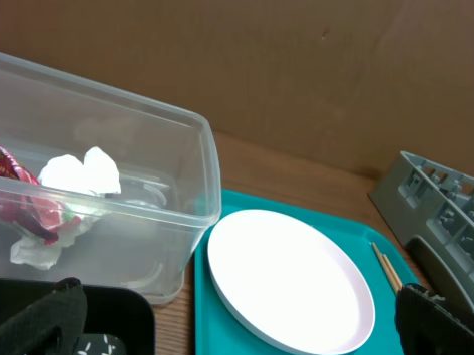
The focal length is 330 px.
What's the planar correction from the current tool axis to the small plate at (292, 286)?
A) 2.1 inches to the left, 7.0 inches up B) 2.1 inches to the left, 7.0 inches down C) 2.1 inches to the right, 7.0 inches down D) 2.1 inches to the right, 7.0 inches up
C
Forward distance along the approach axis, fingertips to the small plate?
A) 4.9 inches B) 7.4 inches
B
